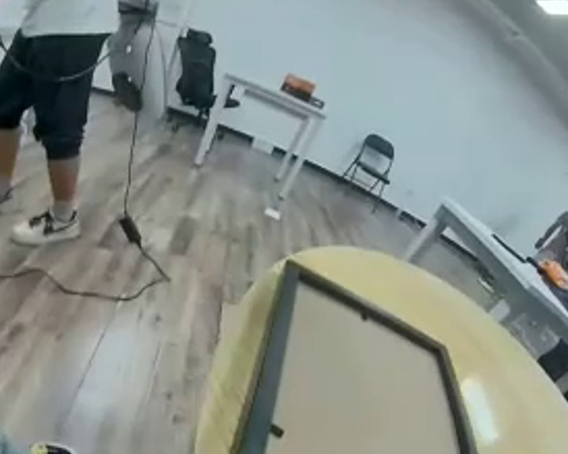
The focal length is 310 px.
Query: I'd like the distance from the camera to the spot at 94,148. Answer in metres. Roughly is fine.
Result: ~2.05 m
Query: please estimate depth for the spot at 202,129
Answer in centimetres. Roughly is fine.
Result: ~365 cm
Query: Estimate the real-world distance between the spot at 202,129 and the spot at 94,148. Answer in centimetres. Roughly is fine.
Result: ~173 cm
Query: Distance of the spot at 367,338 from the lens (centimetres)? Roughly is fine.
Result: ~23 cm
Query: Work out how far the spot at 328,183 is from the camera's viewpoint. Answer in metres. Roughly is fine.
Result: ~4.10 m
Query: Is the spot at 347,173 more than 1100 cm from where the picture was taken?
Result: nope
